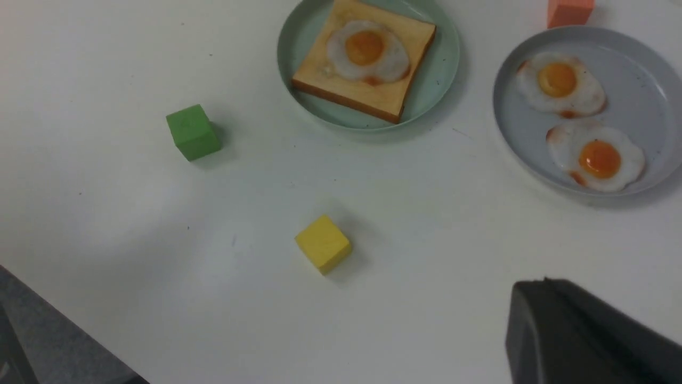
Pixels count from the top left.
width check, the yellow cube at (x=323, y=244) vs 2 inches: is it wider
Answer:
nope
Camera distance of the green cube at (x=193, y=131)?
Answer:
18.4 inches
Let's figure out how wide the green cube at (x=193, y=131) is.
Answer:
1.6 inches
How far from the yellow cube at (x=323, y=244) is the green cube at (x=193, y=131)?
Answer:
6.7 inches
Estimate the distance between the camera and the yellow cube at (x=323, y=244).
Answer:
16.9 inches
